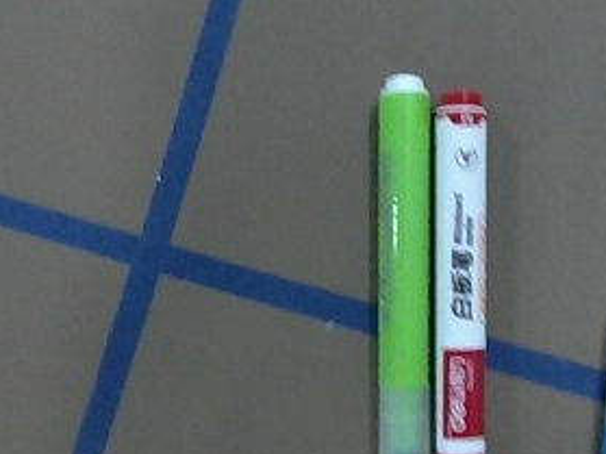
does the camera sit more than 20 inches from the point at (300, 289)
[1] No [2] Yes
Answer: [1] No
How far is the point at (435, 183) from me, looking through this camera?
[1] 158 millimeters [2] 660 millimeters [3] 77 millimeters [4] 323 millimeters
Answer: [4] 323 millimeters
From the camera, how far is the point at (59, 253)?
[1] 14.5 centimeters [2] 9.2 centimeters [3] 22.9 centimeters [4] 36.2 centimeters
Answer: [4] 36.2 centimeters
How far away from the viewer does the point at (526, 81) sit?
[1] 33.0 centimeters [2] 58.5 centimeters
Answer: [1] 33.0 centimeters
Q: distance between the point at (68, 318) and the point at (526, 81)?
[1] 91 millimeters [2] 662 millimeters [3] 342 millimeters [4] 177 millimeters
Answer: [4] 177 millimeters
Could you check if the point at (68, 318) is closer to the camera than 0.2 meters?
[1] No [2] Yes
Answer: [1] No
